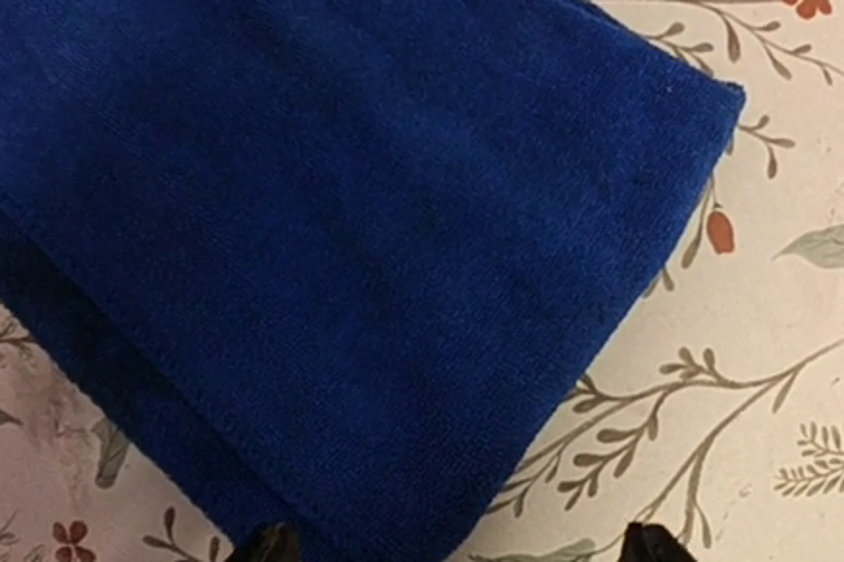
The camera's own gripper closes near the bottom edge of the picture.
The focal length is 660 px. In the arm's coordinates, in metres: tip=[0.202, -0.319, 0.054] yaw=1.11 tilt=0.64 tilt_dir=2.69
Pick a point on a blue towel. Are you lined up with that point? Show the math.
Blue towel: pixel (234, 160)
Going straight down, the gripper lands at: (463, 506)
Error right in the image ≈ -0.053 m
Error up in the image ≈ 0.077 m
Image right, in the arm's axes = (cos(yaw), sin(yaw)) = (cos(1.11), sin(1.11)) = (0.445, 0.896)
Image up, in the arm's axes = (-sin(yaw), cos(yaw)) = (-0.896, 0.445)
Move = error right × image right + error up × image up = -0.053 × (0.445, 0.896) + 0.077 × (-0.896, 0.445) = (-0.093, -0.013) m
New position = tip + move = (0.202, -0.319) + (-0.093, -0.013) = (0.109, -0.332) m
Length of the move = √((-0.093)² + (-0.013)²) = 0.094 m
Lined up (within 0.02 m)? 0.094 ≥ 0.02, so no
